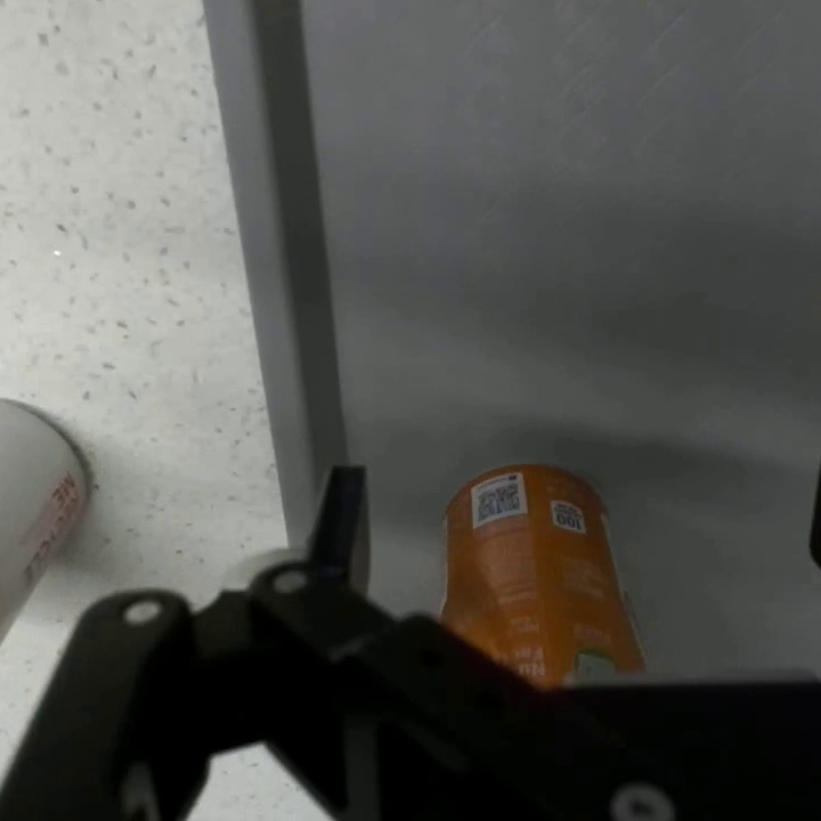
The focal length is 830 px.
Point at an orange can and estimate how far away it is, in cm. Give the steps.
Location: (535, 560)
Endpoints: (442, 603), (612, 559)
Apparent size = sqrt((612 - 442)**2 + (603 - 559)**2) = 176 px
Actual size ~ 5.1 cm
Depth = focal length * actual size / apparent size = 830 * 5.1 / 176 = 24.1 cm
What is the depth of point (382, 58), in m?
0.212
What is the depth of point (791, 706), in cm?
8.9
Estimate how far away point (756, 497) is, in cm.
28.1
